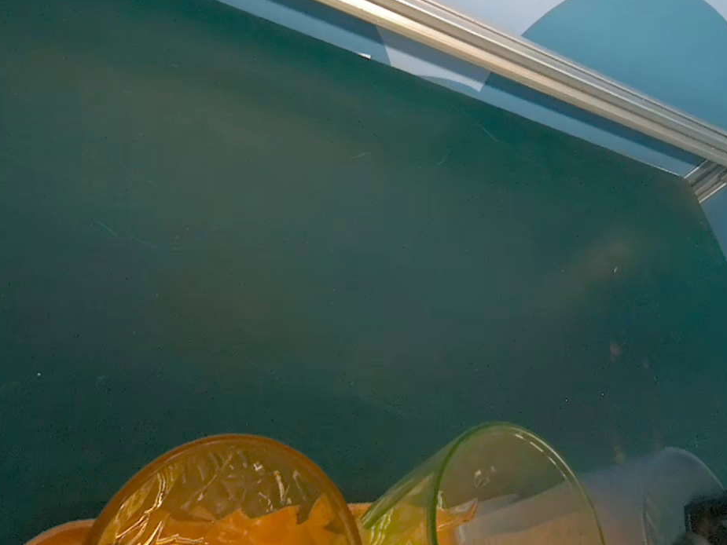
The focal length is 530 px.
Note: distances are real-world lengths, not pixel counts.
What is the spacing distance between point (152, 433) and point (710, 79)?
70.9 cm

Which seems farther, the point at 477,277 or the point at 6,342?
the point at 477,277

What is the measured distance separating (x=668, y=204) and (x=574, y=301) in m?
0.297

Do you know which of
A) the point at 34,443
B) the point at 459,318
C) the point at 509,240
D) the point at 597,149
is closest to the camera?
the point at 34,443

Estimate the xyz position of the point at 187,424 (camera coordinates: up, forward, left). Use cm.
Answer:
(-7.9, 30.4, 9.7)

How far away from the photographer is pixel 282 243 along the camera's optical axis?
0.389 metres

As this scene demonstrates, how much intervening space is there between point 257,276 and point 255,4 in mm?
269

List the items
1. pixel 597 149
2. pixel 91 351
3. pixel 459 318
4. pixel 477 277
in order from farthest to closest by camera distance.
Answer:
pixel 597 149
pixel 477 277
pixel 459 318
pixel 91 351

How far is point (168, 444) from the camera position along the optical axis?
0.970ft

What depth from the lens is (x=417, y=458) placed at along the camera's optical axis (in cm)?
35.3

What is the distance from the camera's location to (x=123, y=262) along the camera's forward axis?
1.091 feet

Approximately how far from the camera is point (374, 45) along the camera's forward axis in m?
0.536

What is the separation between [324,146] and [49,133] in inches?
7.77

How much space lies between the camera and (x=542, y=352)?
45.1cm

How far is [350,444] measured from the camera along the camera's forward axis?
33.8cm

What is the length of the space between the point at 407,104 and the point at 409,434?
315mm

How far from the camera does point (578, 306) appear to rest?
0.501 m

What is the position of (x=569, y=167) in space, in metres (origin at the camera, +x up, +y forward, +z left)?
(0.116, 0.616, -0.249)

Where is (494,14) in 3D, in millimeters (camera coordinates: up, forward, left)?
(250, 537, -138)

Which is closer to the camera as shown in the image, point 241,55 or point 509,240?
point 241,55

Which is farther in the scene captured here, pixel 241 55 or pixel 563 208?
pixel 563 208

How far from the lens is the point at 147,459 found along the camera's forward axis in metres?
0.288

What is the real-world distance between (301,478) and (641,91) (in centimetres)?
64.7
